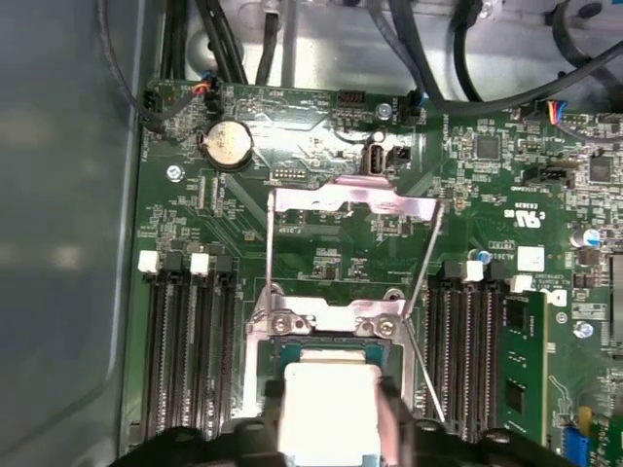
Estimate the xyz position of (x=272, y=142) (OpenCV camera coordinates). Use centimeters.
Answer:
(-1.7, -4.4, 17.8)

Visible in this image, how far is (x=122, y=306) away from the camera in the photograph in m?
0.164

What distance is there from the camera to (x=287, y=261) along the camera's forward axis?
0.574ft

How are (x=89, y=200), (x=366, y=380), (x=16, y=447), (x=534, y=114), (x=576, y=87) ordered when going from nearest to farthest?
(x=16, y=447) < (x=89, y=200) < (x=366, y=380) < (x=534, y=114) < (x=576, y=87)

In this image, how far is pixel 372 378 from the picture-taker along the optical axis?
0.514 ft

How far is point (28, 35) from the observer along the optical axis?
9.9cm

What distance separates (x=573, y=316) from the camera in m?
0.183

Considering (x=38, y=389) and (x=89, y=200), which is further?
(x=89, y=200)

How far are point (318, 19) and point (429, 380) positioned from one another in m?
0.185

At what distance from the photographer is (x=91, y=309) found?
0.467ft

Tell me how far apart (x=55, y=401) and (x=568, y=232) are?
0.730 feet

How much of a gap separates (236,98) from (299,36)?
52 mm

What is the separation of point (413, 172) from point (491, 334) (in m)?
0.082

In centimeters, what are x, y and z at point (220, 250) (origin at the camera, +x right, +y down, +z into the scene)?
(-4.0, 0.6, 17.3)

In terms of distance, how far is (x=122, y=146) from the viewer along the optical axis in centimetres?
16.1

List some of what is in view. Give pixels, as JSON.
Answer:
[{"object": "cpu cover", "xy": [350, 202]}]

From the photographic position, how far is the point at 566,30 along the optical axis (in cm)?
17.7
